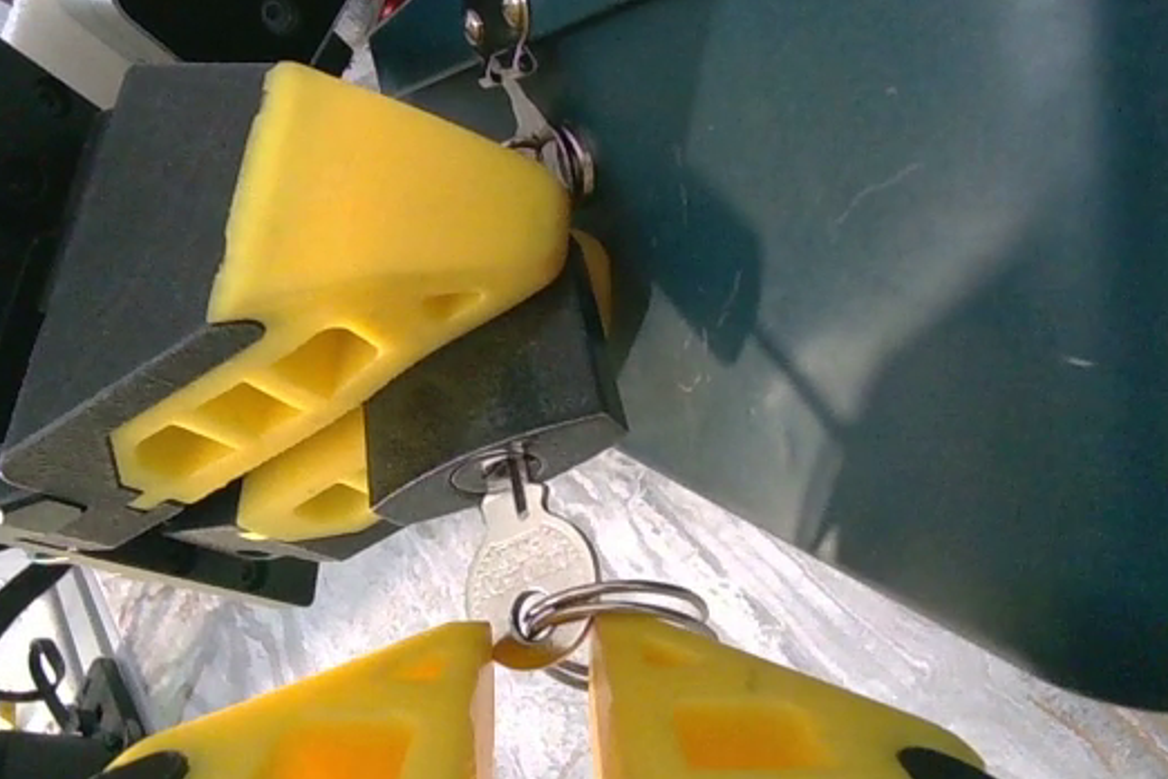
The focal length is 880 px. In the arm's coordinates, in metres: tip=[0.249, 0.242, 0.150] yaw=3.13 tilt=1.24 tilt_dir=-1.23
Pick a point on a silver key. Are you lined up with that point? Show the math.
Silver key: pixel (533, 551)
Spot straight below the gripper: (544, 658)
Error right in the picture ≈ 0.010 m
Error up in the picture ≈ 0.005 m
Picture right, in the arm's axes = (cos(yaw), sin(yaw)) = (cos(3.13), sin(3.13)) = (-1.000, 0.012)
Picture up, in the arm's axes = (-sin(yaw), cos(yaw)) = (-0.012, -1.000)
Move = error right × picture right + error up × picture up = 0.010 × (-1.000, 0.012) + 0.005 × (-0.012, -1.000) = (-0.010, -0.005) m
New position = tip + move = (0.249, 0.242) + (-0.010, -0.005) = (0.239, 0.237) m
Distance to move = √((-0.010)² + (-0.005)²) = 0.011 m
Lined up (within 0.02 m)? 0.011 < 0.02, so yes
